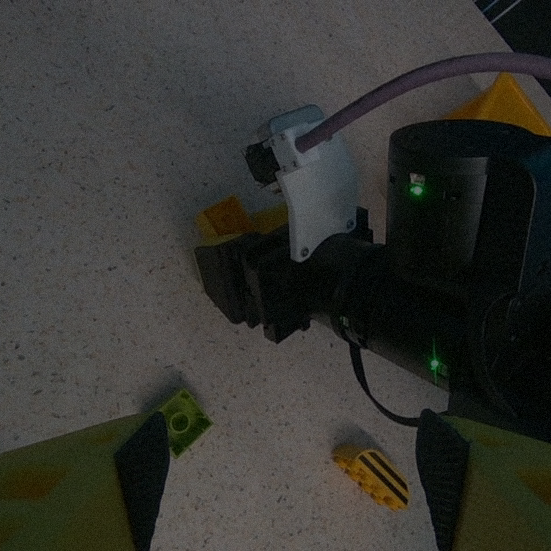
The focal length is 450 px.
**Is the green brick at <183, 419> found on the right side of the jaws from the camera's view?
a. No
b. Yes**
a

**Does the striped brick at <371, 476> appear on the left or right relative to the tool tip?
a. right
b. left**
a

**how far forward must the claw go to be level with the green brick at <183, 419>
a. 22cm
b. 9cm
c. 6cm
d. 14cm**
d

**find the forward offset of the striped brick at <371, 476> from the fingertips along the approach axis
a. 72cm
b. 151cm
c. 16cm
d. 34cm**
c

